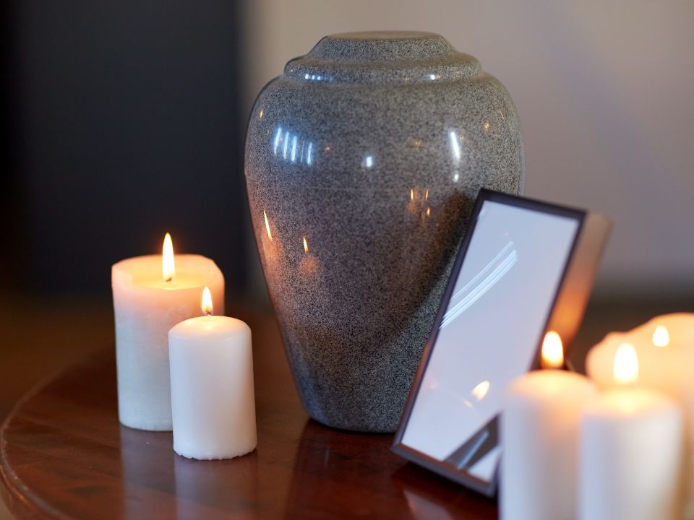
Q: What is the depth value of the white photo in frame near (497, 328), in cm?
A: 92.1 cm
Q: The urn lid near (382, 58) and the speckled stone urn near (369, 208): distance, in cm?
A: 10.3 cm
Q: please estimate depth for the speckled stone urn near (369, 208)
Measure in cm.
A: 96.0 cm
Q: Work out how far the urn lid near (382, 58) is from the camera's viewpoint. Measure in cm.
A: 98.6 cm
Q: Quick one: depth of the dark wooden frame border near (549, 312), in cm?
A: 88.9 cm
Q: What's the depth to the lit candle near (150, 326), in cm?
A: 103.5 cm
